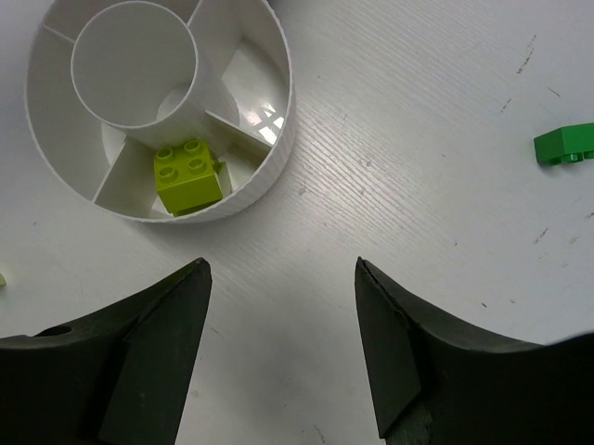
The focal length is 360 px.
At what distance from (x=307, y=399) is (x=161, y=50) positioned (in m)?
0.262

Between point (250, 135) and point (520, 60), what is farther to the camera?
point (520, 60)

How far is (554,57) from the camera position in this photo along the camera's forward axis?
27.7 centimetres

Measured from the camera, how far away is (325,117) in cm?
28.5

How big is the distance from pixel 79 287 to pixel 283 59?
0.779ft

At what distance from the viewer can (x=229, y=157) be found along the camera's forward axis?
26.2cm

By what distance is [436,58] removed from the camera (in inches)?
11.07

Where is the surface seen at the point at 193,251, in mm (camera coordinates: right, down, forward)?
(-82, 19, 288)

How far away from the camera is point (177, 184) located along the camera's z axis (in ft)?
0.623

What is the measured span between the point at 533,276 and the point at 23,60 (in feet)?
1.453

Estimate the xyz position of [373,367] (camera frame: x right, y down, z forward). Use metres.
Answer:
(0.025, 0.045, 0.117)

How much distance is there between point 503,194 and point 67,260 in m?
0.350

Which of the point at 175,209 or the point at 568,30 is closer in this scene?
the point at 175,209

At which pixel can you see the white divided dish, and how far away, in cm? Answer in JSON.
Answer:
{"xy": [281, 140], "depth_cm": 19.7}

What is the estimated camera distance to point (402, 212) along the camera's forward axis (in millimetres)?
281

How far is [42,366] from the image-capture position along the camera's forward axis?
0.052 m

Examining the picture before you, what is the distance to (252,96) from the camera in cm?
26.7

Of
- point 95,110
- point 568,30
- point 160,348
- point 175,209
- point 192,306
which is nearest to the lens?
point 160,348
